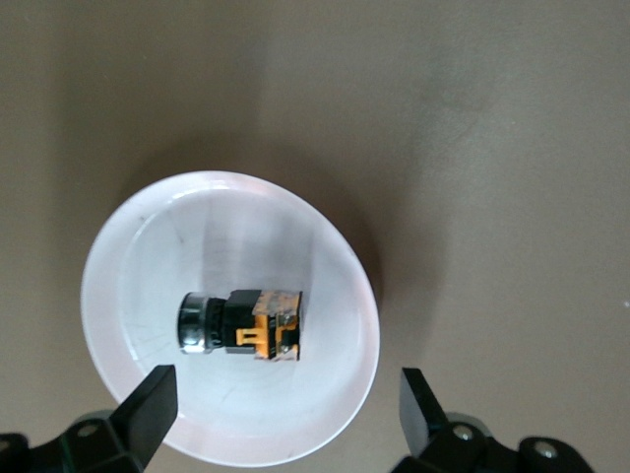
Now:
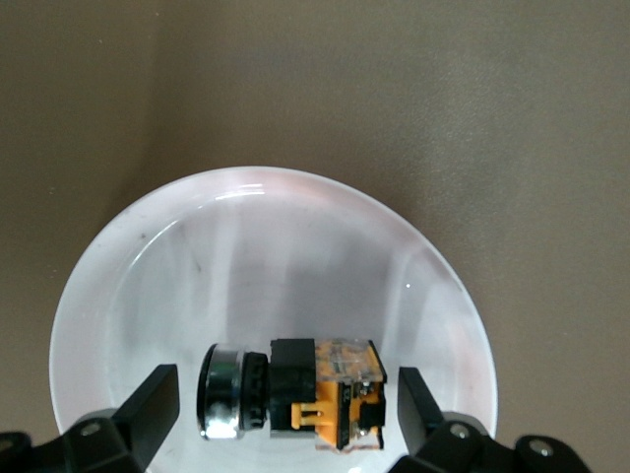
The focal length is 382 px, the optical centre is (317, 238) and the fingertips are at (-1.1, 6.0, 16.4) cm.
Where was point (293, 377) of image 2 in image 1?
[239, 313]
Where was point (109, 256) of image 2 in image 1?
[118, 233]
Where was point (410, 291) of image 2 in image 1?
[326, 257]
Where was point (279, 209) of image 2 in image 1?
[235, 199]
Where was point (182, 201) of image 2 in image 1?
[168, 194]
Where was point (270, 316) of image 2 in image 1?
[232, 274]
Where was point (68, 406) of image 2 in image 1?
[95, 336]
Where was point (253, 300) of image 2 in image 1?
[220, 262]
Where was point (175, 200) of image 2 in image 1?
[163, 193]
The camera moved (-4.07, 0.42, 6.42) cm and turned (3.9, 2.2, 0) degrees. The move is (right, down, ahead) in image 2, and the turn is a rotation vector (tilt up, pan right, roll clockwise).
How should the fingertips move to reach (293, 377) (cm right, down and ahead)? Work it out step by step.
Match in image 1: (239, 313)
Lens distortion: small
Corrected for the turn = (239, 313) rotated by (-3.9, -2.2, 0) degrees = (222, 341)
Shift in x = 222 - 293 = -71 px
Pixels from centre = 222 - 317 = -95 px
Depth = (focal length × move right - pixels from centre × move ahead) / shift = (382 × (-4.07) - (-95) × 6.42) / (-71) = (-1554.74 - (-609.9)) / (-71) = -944.84 / (-71) = 13.3 cm
Right of the camera = (x - centre x) × depth / focal length = (293 - 317) × 13.3 / 382 = -0.8 cm
Down from the camera = (y - centre y) × depth / focal length = (377 - 238) × 13.3 / 382 = 4.8 cm
From the fingertips = (right, down, depth) - fingertips = (-0.8, 4.8, 13.3) - (-1.1, 6.0, 16.4) = (0.3, -1.2, -3.1) cm
Between the fingers? maybe
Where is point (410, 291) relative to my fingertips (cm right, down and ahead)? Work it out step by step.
Match in image 1: (326, 257)
Lens distortion: small
Corrected for the turn = (326, 257) rotated by (-3.9, -2.2, 0) degrees = (311, 283)
Shift in x = 311 - 410 = -99 px
Pixels from centre = 311 - 317 = -6 px
Depth = (focal length × move right - pixels from centre × move ahead) / shift = (382 × (-4.07) - (-6) × 6.42) / (-99) = (-1554.74 - (-38.52)) / (-99) = -1516.22 / (-99) = 15.3 cm
Right of the camera = (x - centre x) × depth / focal length = (410 - 317) × 15.3 / 382 = 3.7 cm
Down from the camera = (y - centre y) × depth / focal length = (291 - 238) × 15.3 / 382 = 2.1 cm
From the fingertips = (right, down, depth) - fingertips = (3.7, 2.1, 15.3) - (-1.1, 6.0, 16.4) = (4.8, -3.9, -1.1) cm
Between the fingers? no
